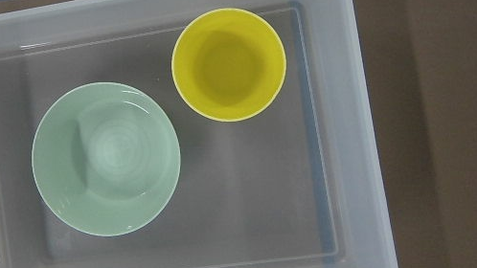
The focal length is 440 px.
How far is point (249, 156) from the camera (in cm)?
38.8
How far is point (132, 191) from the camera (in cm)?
39.7
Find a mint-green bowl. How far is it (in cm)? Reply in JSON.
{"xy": [107, 158], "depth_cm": 40.1}
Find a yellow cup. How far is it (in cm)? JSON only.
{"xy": [229, 63], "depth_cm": 38.6}
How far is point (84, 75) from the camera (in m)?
0.409
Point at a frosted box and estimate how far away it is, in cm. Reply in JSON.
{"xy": [371, 158], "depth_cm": 27.6}
